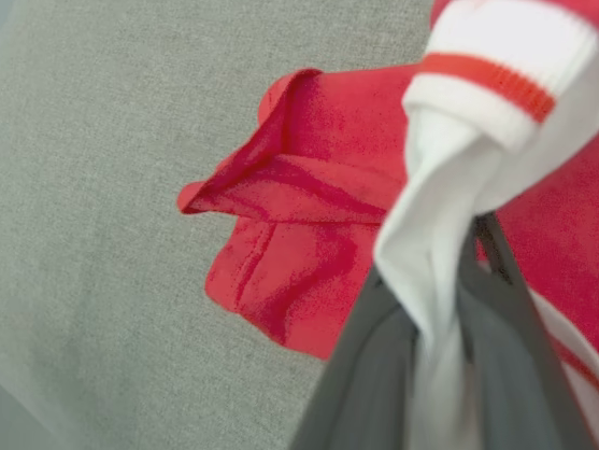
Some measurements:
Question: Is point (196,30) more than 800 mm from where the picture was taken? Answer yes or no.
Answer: No.

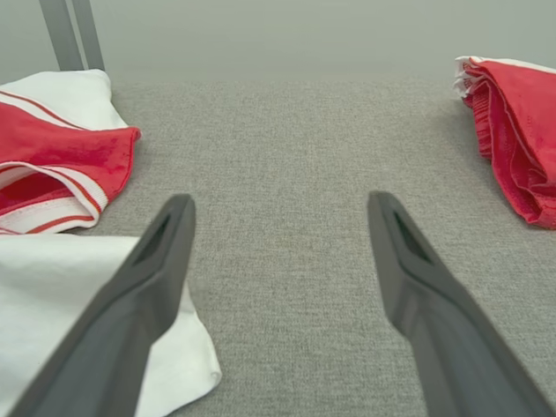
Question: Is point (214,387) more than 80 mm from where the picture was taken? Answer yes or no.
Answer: Yes.

